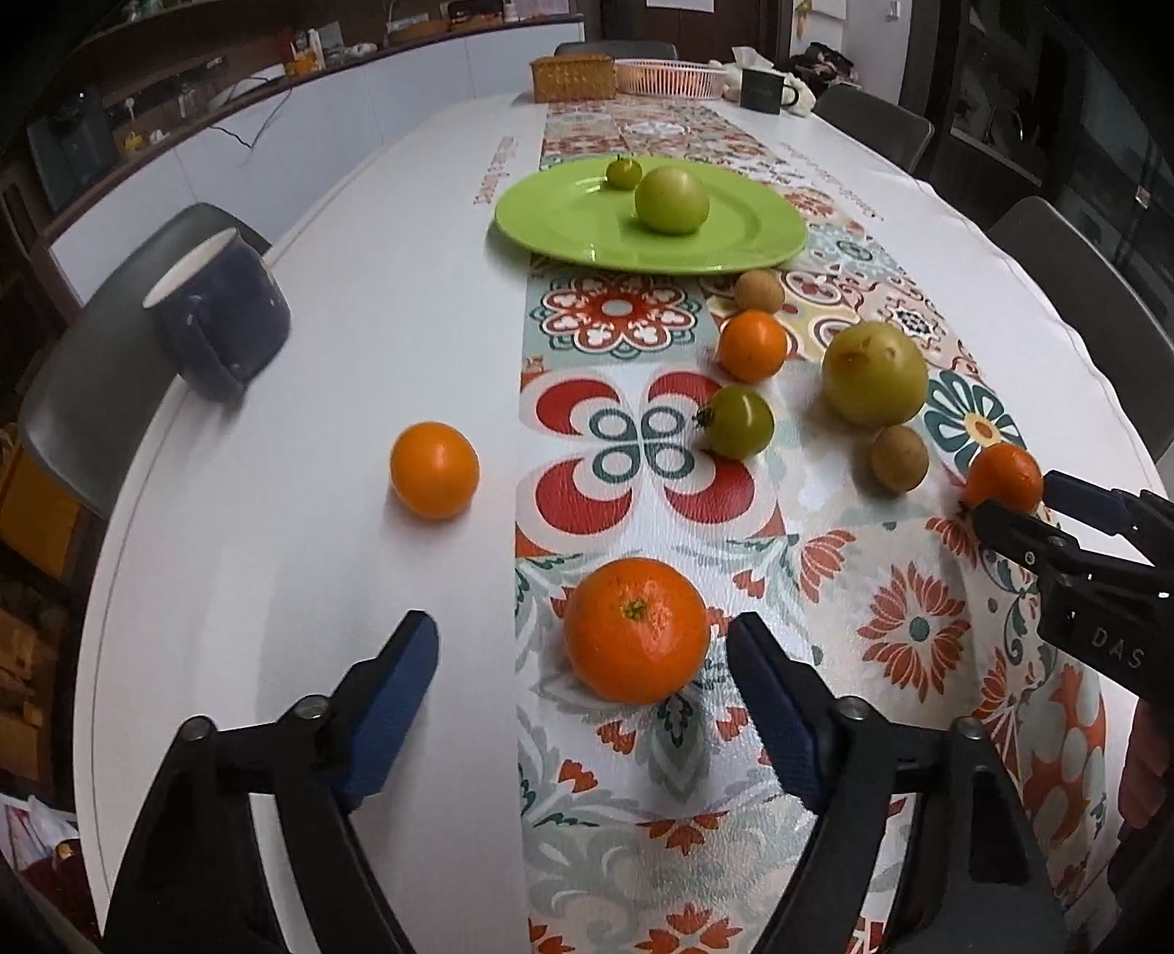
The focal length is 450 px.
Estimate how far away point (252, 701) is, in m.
0.129
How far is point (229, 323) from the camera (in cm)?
18.8
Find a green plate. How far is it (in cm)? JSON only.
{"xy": [580, 221], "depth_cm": 27.3}
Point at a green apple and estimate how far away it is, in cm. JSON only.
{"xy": [671, 200], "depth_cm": 23.2}
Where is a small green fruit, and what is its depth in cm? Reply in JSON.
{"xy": [624, 173], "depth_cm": 28.7}
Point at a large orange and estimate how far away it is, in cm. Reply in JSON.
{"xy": [635, 630], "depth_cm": 10.8}
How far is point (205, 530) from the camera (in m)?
0.170
